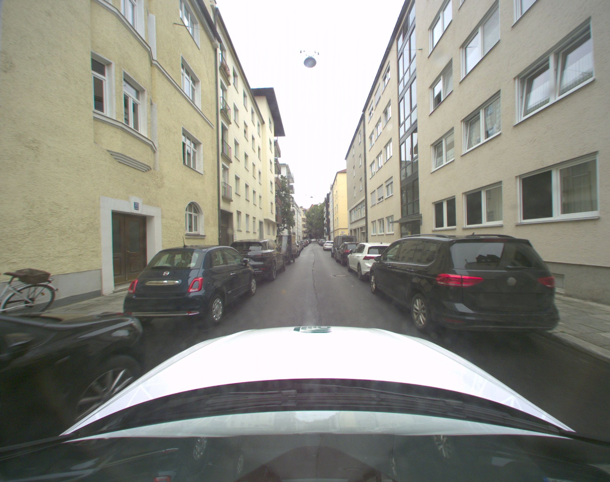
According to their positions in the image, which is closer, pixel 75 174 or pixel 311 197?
pixel 75 174

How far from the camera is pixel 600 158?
456 centimetres

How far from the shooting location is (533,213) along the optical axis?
6.09m

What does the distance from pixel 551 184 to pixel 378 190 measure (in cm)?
1501

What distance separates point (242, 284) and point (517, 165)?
814 cm

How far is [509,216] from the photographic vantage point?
6.70 metres

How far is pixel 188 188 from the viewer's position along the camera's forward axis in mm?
10776

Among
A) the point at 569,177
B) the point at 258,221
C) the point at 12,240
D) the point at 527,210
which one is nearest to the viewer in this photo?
the point at 12,240

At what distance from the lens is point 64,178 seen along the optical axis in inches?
211

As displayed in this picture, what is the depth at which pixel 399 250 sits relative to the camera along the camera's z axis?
4.93 m

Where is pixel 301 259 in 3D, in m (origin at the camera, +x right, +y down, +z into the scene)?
(-0.64, 1.59, 18.20)

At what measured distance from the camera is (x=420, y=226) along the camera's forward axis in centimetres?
1210

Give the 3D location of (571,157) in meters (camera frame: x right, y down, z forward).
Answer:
(5.81, -1.81, 5.06)

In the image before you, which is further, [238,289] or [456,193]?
[456,193]

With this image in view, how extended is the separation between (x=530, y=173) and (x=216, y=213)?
1386 centimetres

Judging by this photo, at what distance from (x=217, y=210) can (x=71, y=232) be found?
8.50 metres

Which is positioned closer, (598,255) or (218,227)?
(598,255)

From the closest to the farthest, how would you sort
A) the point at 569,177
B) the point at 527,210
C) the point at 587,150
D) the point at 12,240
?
the point at 12,240, the point at 587,150, the point at 569,177, the point at 527,210

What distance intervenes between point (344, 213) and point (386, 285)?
47372 millimetres

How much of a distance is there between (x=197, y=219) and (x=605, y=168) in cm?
1392

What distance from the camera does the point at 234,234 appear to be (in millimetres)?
16888

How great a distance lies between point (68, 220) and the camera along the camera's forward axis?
5414mm

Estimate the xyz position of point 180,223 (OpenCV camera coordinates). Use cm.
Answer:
(-562, -68, 994)
